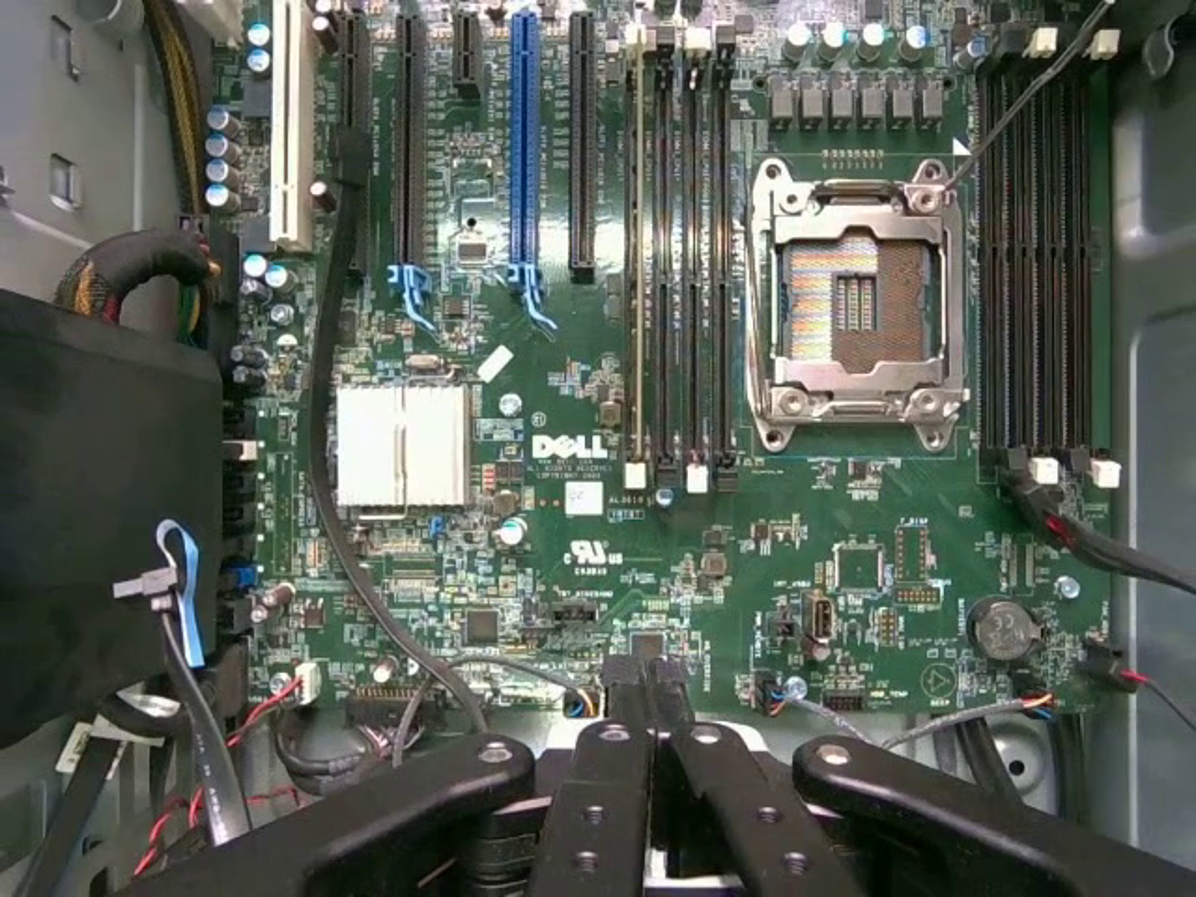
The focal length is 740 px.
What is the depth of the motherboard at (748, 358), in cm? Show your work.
Actual span ≈ 31.0 cm
Opposite edges: (230, 358), (1107, 358)
Span in the image = 1107 − 230 = 877 px
Depth = focal length × actual span / span in the image = 740 × 31.0 / 877 = 26.2 cm
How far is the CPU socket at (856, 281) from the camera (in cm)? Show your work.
Actual span ≈ 8.5 cm
Opposite edges: (856, 180), (856, 423)
Span in the image = 423 − 180 = 243 px
Depth = focal length × actual span / span in the image = 740 × 8.5 / 243 = 25.9 cm
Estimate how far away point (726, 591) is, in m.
0.26
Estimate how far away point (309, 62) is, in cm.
26.2
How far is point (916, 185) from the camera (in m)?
0.26
